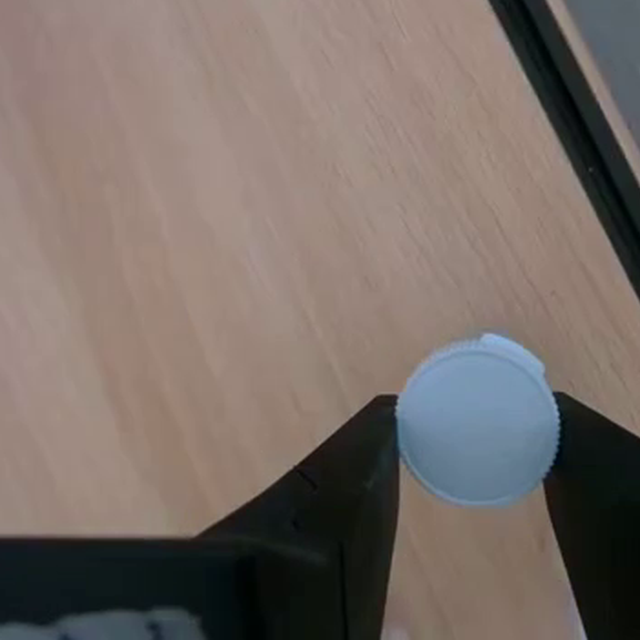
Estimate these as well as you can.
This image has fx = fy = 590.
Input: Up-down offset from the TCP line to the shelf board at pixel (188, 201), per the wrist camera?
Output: Up by 0.029 m.
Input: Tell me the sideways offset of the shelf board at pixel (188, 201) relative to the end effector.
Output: Left by 0.071 m.
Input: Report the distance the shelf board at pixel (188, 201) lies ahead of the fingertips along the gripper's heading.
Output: 0.066 m.
